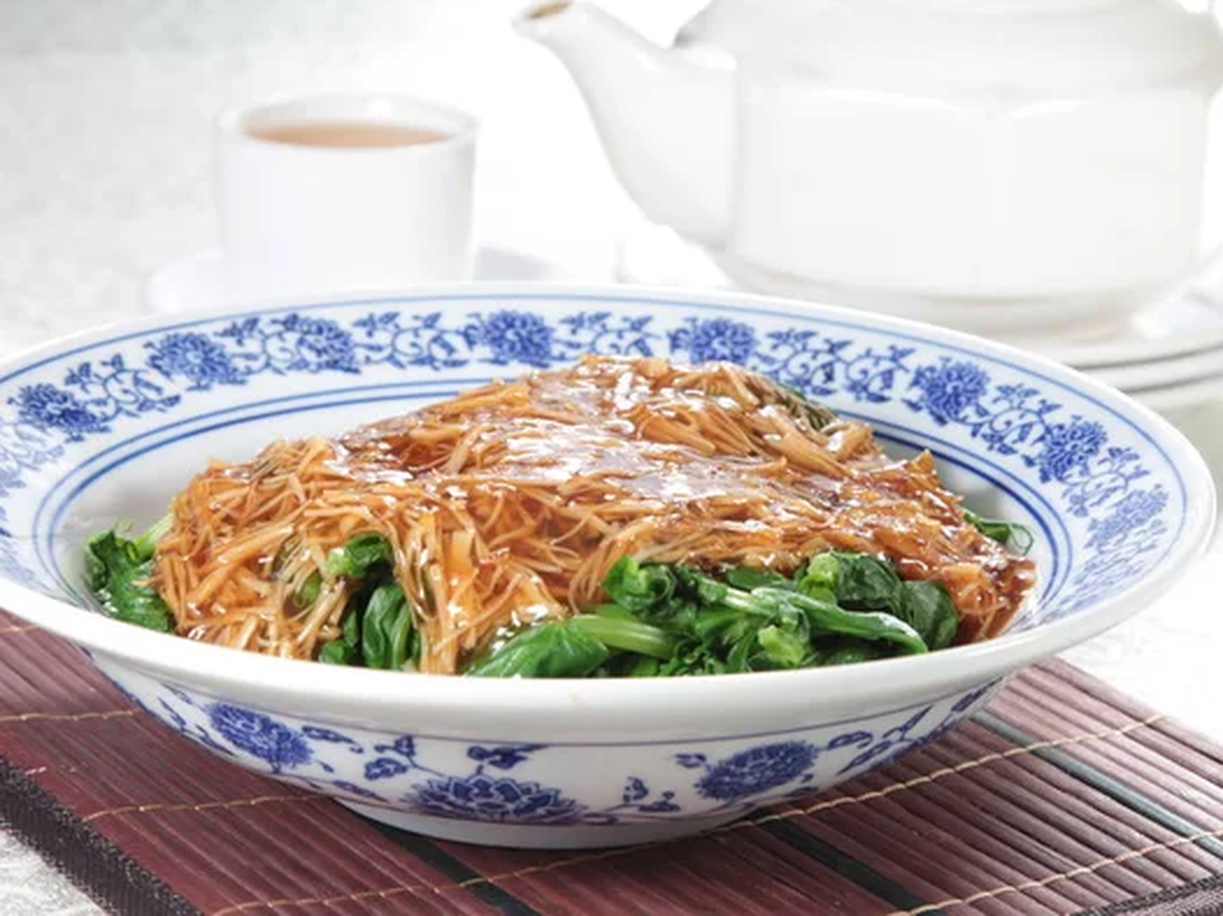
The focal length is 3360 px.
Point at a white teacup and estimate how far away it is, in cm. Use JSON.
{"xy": [345, 194], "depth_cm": 87.8}
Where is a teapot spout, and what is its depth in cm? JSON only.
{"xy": [649, 112], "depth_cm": 82.8}
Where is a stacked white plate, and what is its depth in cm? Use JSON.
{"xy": [1128, 354], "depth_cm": 78.7}
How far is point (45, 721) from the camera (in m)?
0.650
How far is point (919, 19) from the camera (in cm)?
79.4
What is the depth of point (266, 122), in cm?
91.9
